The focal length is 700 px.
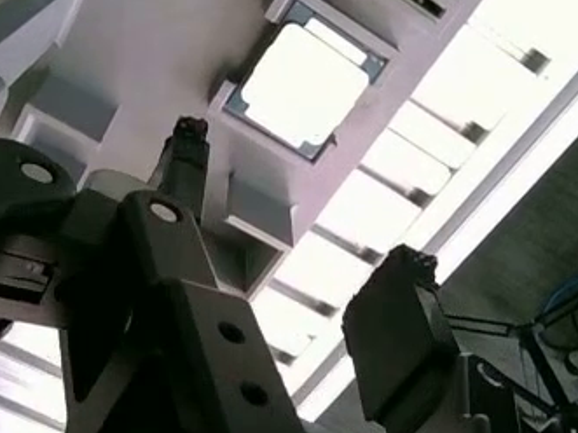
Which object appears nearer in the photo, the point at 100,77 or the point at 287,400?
the point at 287,400

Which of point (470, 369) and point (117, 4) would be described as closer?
point (470, 369)

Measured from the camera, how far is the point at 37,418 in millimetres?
407

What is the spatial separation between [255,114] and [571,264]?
4.065 feet

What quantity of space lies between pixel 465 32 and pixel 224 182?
0.412 feet

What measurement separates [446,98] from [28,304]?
0.832ft

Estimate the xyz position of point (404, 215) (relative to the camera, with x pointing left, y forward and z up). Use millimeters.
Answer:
(-57, 352, 0)

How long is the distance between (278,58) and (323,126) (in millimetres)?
35

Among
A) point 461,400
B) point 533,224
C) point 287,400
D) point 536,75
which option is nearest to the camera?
point 287,400

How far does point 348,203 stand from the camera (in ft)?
1.141

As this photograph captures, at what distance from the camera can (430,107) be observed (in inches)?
12.88

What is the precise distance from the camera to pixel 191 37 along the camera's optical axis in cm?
29.9

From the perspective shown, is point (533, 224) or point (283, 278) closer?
point (283, 278)

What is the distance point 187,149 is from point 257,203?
0.173 meters

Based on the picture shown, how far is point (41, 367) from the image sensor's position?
389 millimetres

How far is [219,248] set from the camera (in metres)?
0.337

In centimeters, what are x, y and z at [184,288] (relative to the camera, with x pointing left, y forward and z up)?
(1.4, 9.1, -1.0)

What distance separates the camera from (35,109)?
0.270 metres

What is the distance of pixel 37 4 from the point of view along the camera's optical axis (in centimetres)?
23.2

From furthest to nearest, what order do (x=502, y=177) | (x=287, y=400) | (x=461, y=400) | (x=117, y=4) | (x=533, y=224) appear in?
(x=533, y=224) → (x=502, y=177) → (x=117, y=4) → (x=461, y=400) → (x=287, y=400)

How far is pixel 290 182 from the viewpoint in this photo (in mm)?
333

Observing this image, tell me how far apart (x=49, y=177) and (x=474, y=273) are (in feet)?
4.457

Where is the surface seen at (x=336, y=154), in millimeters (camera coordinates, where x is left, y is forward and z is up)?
(-21, 327, 28)
